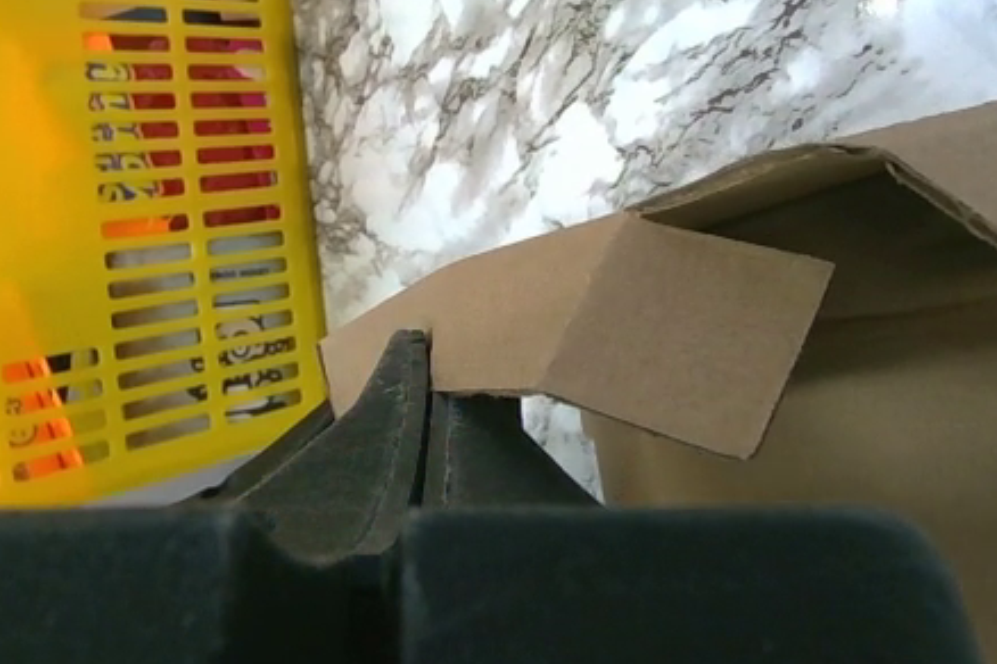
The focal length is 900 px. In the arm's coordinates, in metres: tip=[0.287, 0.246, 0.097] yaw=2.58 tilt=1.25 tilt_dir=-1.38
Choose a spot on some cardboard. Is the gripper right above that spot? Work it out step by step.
Cardboard: pixel (984, 378)
Spot straight below the gripper: (807, 313)
Gap right in the image ≈ 0.040 m
Gap up in the image ≈ -0.005 m
Image right, in the arm's axes = (cos(yaw), sin(yaw)) = (cos(2.58), sin(2.58)) = (-0.846, 0.533)
Image up, in the arm's axes = (-sin(yaw), cos(yaw)) = (-0.533, -0.846)
Move = gap right × image right + gap up × image up = 0.040 × (-0.846, 0.533) + (-0.005) × (-0.533, -0.846) = (-0.031, 0.026) m
Target = tip + move = (0.287, 0.246) + (-0.031, 0.026) = (0.256, 0.272) m
Length of the move = √((-0.031)² + 0.026²) = 0.040 m
Lined up (within 0.02 m)? 0.040 ≥ 0.02, so no
